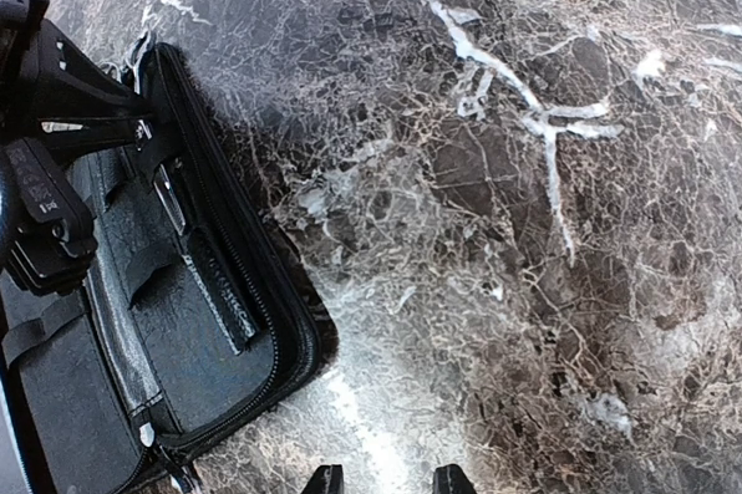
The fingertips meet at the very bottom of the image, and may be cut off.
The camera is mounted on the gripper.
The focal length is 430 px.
1. how far is the black case at (187, 334) in front of gripper along the direction its pointing
A) 14.3 cm
B) 8.1 cm
C) 25.0 cm
D) 4.6 cm
B)
2. What's the lateral misalignment of the black case at (187, 334) relative to the jaws?
A) 8.9 cm right
B) 8.9 cm left
B)
